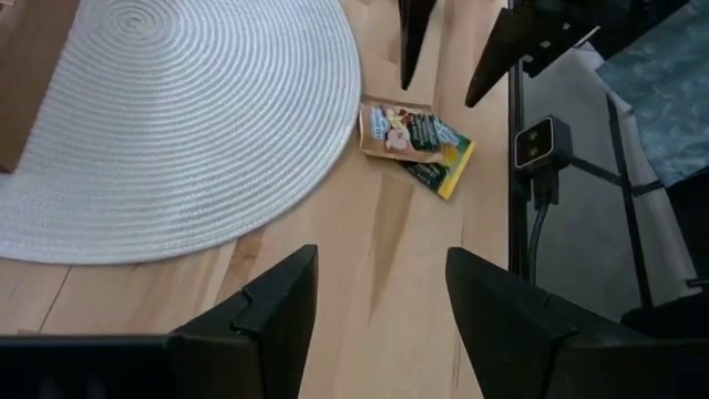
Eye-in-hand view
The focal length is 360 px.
The packet at 397,126 is located 22.7 cm from the end effector's fingertips.
